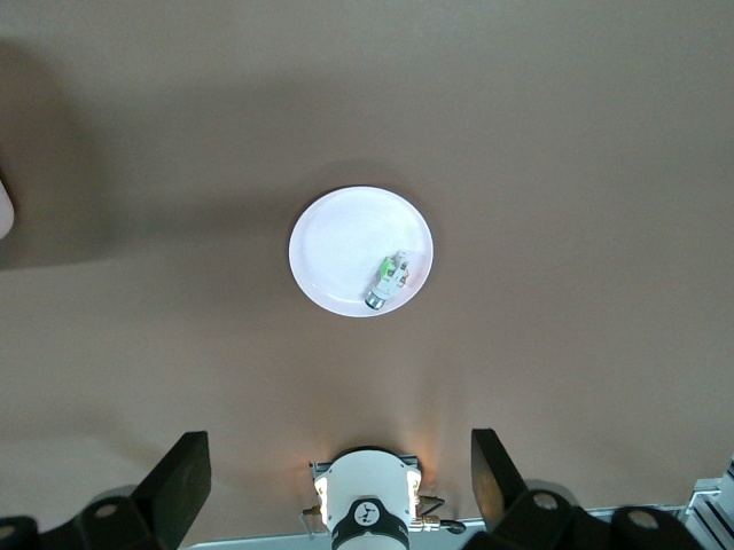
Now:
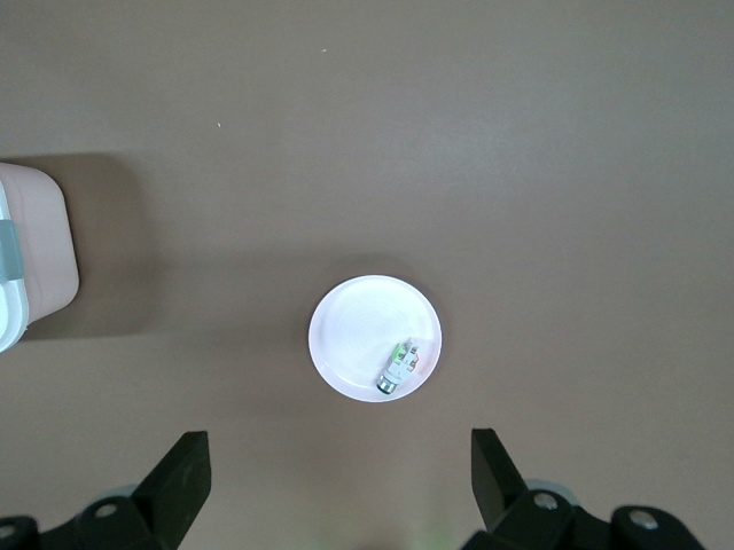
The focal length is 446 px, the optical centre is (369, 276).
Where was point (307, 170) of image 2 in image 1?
[271, 58]
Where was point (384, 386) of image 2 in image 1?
[373, 302]
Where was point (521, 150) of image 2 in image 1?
[533, 26]
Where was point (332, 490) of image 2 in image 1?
[323, 396]
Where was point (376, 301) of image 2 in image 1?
[361, 214]
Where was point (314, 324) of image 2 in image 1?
[294, 242]
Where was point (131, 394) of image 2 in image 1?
[103, 322]
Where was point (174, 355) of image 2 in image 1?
[143, 280]
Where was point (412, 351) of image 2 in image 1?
[402, 267]
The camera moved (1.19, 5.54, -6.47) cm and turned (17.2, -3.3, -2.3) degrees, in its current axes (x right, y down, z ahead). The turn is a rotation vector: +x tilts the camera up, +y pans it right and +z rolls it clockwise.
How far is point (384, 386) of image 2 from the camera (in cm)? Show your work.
Same point in image 1: (373, 302)
Lens distortion: small
With the camera's turn undone = (373, 302) rotated by (-17.2, 3.3, 2.3) degrees = (396, 444)
Disparity in y = 444 − 386 = 58 px
Pixels from centre = 444 − 276 = 168 px
Depth = (focal length × move down − pixels from centre × move ahead) ÷ disparity = (446 × 5.54 − 168 × (-6.47)) ÷ 58 = (2470.84 − (-1086.96)) ÷ 58 = 3557.8 ÷ 58 = 61.3 cm
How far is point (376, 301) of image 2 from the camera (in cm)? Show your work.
Same point in image 1: (361, 214)
Lens distortion: small
With the camera's turn undone = (361, 214) rotated by (-17.2, 3.3, 2.3) degrees = (387, 349)
Disparity in y = 349 − 301 = 48 px
Pixels from centre = 349 − 276 = 73 px
Depth = (focal length × move down − pixels from centre × move ahead) ÷ disparity = (446 × 5.54 − 73 × (-6.47)) ÷ 48 = (2470.84 − (-472.31)) ÷ 48 = 2943.15 ÷ 48 = 61.3 cm
